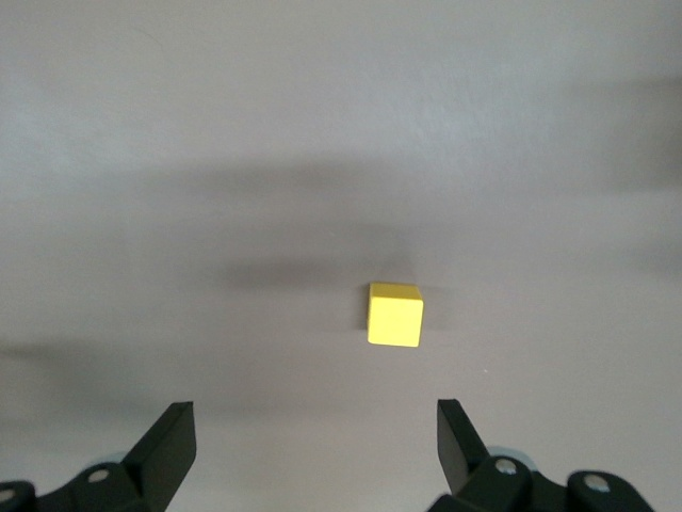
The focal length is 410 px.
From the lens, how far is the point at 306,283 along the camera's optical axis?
1.481ft

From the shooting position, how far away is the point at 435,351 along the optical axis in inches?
18.22

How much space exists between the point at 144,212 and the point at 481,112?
36.1 centimetres

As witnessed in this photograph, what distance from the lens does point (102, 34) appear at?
397 mm

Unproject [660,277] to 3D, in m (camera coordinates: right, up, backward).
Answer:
(0.330, -0.021, -0.425)

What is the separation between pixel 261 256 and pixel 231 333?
0.10m

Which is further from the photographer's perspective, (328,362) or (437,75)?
(328,362)

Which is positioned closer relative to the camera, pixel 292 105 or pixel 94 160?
pixel 292 105

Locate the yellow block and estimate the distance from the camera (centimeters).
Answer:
(395, 314), 40.2 centimeters

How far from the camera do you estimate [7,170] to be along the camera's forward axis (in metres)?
0.44

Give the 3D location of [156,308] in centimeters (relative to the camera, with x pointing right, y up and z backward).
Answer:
(-21.5, -5.8, -47.0)

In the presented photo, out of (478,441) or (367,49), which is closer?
(478,441)

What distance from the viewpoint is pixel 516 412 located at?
476mm

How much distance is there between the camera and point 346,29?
38.3 cm

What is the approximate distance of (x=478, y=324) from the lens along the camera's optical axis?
1.481 feet

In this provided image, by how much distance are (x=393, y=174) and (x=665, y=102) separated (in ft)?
0.85

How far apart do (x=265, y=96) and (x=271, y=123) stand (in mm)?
25

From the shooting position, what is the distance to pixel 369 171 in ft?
1.36
